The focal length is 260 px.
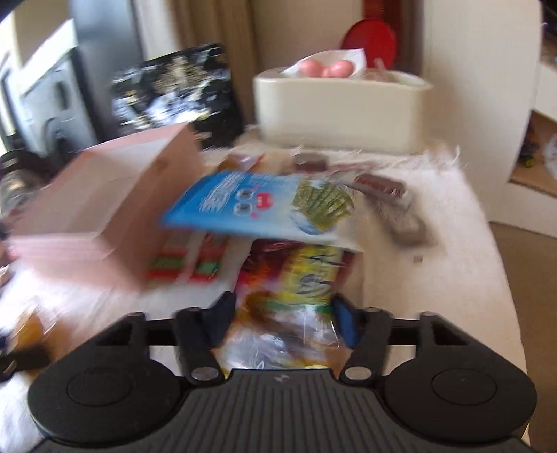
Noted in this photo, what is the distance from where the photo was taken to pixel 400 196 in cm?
22.7

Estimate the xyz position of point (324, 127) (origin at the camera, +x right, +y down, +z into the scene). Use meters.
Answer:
(0.054, -0.136, 0.303)

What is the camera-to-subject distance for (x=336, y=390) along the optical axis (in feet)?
0.169

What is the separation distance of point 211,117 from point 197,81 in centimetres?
6.1

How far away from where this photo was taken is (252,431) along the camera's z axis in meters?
0.039

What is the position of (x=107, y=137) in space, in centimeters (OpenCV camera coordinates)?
(-55.1, -31.1, 64.9)

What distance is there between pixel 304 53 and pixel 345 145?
0.476 metres

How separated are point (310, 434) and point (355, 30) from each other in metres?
0.710

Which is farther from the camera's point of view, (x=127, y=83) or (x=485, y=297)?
(x=127, y=83)

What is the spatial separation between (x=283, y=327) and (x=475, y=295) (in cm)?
15.0

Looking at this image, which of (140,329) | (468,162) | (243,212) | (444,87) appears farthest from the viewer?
(468,162)

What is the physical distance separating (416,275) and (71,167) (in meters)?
0.432

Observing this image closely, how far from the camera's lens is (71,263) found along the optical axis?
0.558 feet

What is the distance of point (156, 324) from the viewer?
82 mm

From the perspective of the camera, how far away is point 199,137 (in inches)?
14.01

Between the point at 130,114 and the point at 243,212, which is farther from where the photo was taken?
the point at 130,114

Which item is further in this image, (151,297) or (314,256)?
(151,297)

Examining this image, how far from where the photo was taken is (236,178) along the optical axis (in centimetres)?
20.9

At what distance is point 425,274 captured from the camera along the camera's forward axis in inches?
6.89

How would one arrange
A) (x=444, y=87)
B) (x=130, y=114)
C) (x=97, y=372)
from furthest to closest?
(x=444, y=87) > (x=130, y=114) > (x=97, y=372)

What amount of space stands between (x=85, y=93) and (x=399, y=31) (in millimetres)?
1148

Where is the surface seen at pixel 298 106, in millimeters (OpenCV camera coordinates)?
(22, -159, 292)

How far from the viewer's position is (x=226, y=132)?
0.355 meters
